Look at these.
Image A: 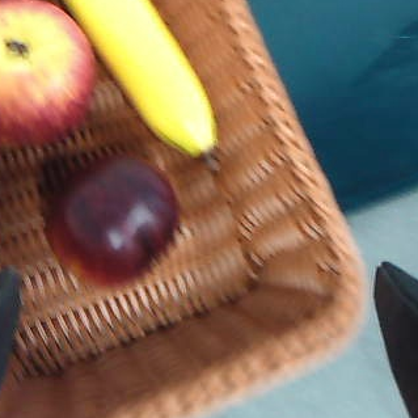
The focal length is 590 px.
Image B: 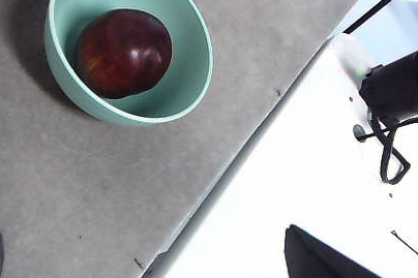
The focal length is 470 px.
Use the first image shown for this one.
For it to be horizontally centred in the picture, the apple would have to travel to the right.
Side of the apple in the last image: left.
